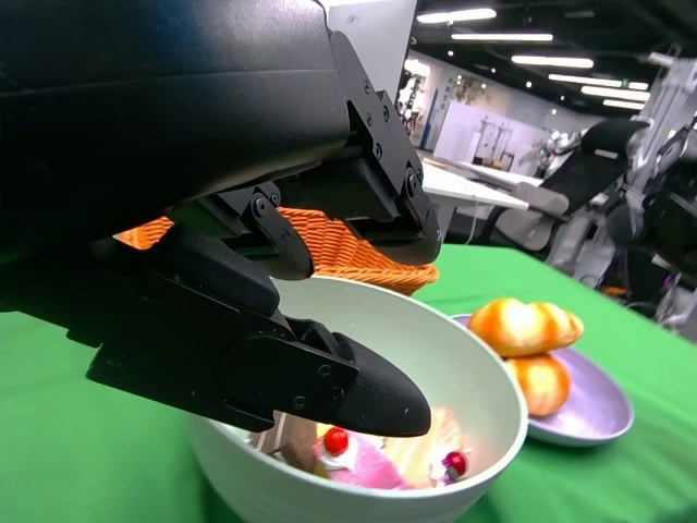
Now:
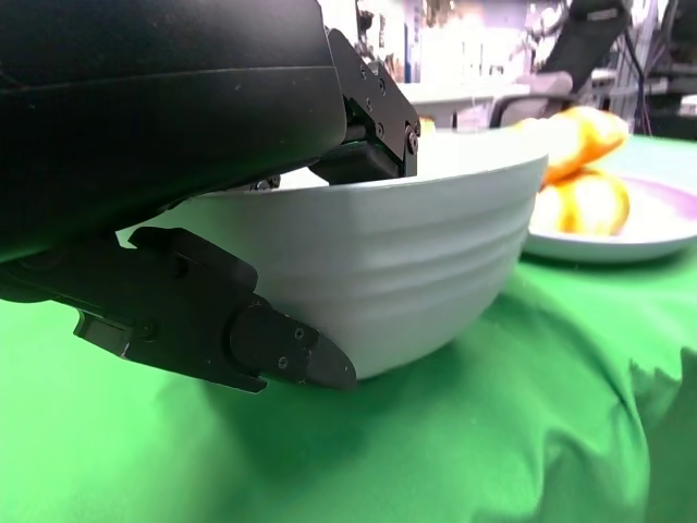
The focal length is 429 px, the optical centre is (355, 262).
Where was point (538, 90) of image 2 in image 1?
[536, 203]
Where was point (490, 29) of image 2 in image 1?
[511, 119]
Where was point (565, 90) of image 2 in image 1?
[560, 210]
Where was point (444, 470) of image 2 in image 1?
out of view
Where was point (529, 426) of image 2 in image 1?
out of view
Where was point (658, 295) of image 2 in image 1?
[566, 485]
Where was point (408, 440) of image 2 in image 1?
out of view
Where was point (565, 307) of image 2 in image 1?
hidden
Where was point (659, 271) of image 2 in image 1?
[574, 460]
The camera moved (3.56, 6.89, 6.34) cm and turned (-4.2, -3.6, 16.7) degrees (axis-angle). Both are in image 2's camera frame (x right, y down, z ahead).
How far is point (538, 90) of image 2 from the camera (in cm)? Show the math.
In image 1: (536, 203)
Lens distortion: small
With the camera's turn undone = (536, 203) rotated by (4.2, 3.6, -16.7) degrees = (541, 113)
Shift in y = 113 - 90 = 23 px
Pixels from centre = 113 - 262 = -149 px
Depth = (focal length * move down - pixels from centre * move ahead) / shift = (429 * 6.89 - (-149) * 6.34) / 23 = (2955.81 - (-944.66)) / 23 = 3900.47 / 23 = 169.6 cm
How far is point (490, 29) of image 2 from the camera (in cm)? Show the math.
In image 1: (511, 119)
Lens distortion: small
With the camera's turn undone = (511, 119) rotated by (4.2, 3.6, -16.7) degrees = (492, 34)
Shift in y = 34 - 29 = 5 px, too small to triangulate
Estimated depth ≈ 524.3 cm
